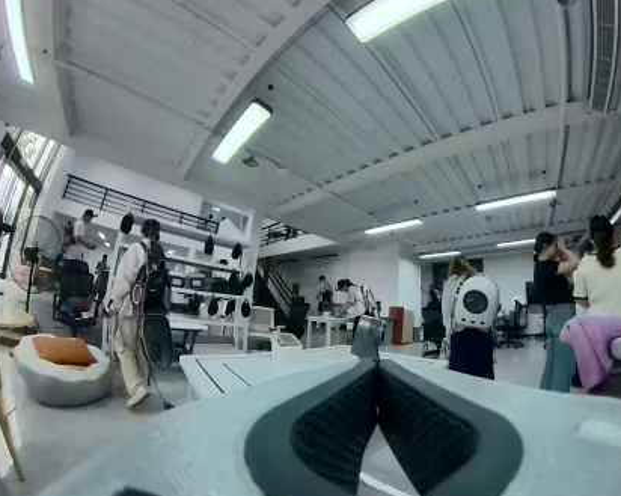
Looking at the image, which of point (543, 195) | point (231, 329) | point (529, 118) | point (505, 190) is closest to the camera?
point (529, 118)

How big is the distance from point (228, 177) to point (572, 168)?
18.191 feet

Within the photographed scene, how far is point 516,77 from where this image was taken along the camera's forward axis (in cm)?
118.2

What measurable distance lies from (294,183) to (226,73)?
2.148 meters

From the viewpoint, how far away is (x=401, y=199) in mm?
3879

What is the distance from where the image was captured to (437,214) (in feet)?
13.567

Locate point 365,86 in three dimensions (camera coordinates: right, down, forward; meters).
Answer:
(0.437, -1.533, 1.846)

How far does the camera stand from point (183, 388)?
221.9 centimetres

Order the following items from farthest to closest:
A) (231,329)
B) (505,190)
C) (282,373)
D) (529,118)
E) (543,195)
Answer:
1. (231,329)
2. (505,190)
3. (543,195)
4. (529,118)
5. (282,373)

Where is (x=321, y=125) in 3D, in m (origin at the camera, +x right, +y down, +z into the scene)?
(0.077, -1.408, 2.480)

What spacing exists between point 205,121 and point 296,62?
1.295 metres

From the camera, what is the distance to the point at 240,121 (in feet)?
6.757

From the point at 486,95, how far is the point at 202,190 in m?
4.304

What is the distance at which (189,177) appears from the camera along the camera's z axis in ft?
12.547

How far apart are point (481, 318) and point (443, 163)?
231.4 cm

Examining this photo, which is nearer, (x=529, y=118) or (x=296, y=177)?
(x=529, y=118)

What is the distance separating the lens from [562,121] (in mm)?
1135

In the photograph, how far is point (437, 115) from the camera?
6.370ft

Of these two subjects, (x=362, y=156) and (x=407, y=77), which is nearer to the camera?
(x=407, y=77)

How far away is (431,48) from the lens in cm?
129.8

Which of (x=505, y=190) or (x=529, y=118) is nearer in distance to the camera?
(x=529, y=118)

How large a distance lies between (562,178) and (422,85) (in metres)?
2.942

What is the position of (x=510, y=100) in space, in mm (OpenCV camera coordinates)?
(1849, -1514, 1425)
